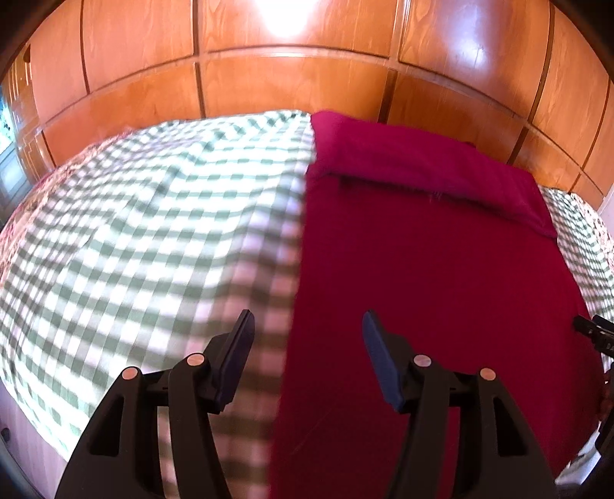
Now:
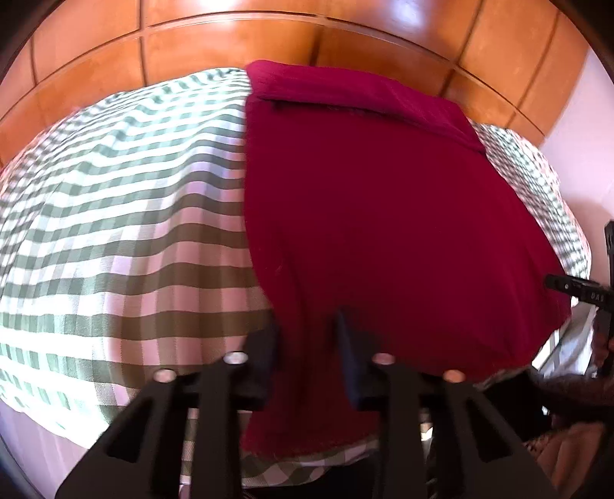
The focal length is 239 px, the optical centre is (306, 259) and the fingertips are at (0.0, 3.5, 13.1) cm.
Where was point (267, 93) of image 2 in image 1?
[332, 166]
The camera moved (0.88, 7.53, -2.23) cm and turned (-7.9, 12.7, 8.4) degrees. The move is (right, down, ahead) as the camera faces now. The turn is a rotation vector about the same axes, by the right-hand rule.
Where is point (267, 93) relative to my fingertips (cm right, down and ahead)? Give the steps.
In image 1: (332, 166)
Lens distortion: too large to triangulate
Depth ~ 23.5 cm
Right of the camera ~ -4.8 cm
Down from the camera ~ -20.1 cm
From the fingertips = (right, down, depth) - fingertips = (-4.8, -20.1, 23.5) - (0.0, 3.5, 13.1) = (-4.8, -23.6, 10.4) cm
Between the fingers? no
